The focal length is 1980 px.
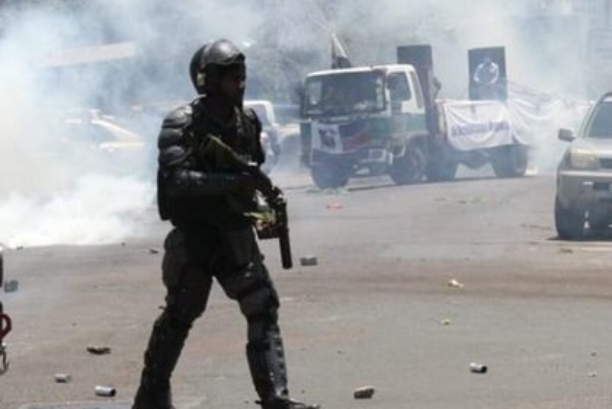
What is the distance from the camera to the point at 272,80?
175 ft

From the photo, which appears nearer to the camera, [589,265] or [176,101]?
[589,265]

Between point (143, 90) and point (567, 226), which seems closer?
point (567, 226)

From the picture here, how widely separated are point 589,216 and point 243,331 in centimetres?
916

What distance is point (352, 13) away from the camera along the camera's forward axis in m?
56.5

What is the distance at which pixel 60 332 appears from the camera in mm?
13263

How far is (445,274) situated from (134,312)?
346 centimetres

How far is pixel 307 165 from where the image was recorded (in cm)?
4190

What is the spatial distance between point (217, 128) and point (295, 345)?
3.49m

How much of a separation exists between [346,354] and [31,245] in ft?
37.2

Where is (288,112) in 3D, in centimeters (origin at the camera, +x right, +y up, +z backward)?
(-48, 253, -5474)

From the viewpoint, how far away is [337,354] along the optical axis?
11.6 m

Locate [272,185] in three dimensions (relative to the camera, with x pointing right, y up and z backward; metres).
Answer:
(-0.15, 0.09, -9.05)

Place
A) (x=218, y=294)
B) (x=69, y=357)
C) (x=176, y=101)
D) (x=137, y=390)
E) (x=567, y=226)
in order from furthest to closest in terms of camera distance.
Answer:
(x=176, y=101) > (x=567, y=226) > (x=218, y=294) > (x=69, y=357) > (x=137, y=390)

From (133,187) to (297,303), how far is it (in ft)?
52.6

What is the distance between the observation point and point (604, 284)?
1586 cm

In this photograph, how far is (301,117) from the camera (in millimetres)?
38101

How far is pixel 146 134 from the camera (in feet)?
120

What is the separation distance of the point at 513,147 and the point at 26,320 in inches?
1062

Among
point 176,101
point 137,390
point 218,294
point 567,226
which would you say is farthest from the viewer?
point 176,101

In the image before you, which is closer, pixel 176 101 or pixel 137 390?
pixel 137 390

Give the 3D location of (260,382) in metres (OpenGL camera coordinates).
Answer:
(-0.20, -0.78, -8.69)

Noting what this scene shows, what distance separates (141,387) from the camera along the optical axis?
8.97m
